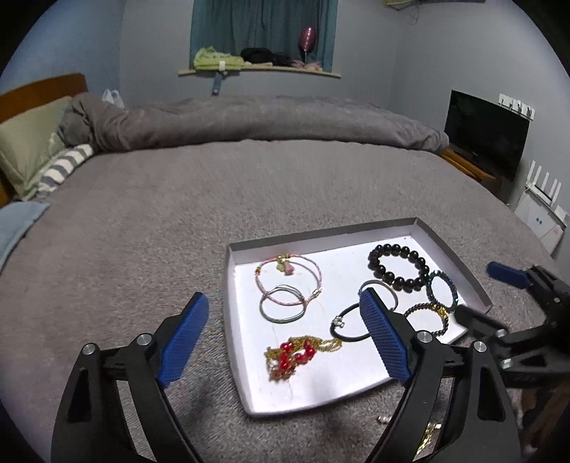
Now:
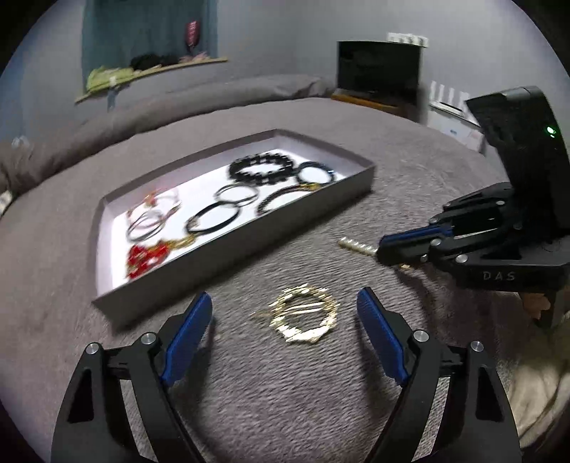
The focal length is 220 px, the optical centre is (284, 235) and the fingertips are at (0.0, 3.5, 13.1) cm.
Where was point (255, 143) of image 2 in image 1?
[395, 228]
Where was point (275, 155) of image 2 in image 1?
[413, 253]
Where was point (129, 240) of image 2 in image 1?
[265, 316]
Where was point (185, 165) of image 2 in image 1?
[325, 236]
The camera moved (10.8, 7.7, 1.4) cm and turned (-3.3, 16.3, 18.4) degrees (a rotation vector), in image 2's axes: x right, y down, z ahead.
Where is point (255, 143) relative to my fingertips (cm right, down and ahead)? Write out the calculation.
Match in image 1: (395, 228)
Lens distortion: too large to triangulate
Depth by eye ~ 32.2 cm
Right of the camera ~ -4.6 cm
Down from the camera ~ -14.4 cm
From the fingertips = (right, down, depth) - fingertips = (-4.6, -14.4, 32.2) - (0.0, 3.5, 13.1) = (-4.6, -17.9, 19.1) cm
Between the fingers? no
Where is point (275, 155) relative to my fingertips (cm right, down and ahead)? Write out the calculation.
Match in image 1: (413, 253)
Lens distortion: too large to triangulate
Depth by eye ~ 29.8 cm
Right of the camera ~ -1.3 cm
Down from the camera ~ -11.3 cm
From the fingertips = (right, down, depth) - fingertips = (-1.3, -11.3, 29.8) - (0.0, 3.5, 13.1) = (-1.3, -14.8, 16.7) cm
Between the fingers? no
